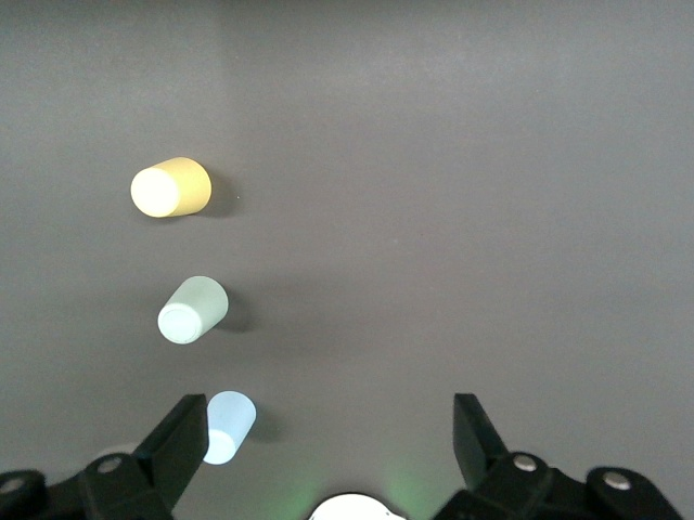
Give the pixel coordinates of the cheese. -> no cheese in view
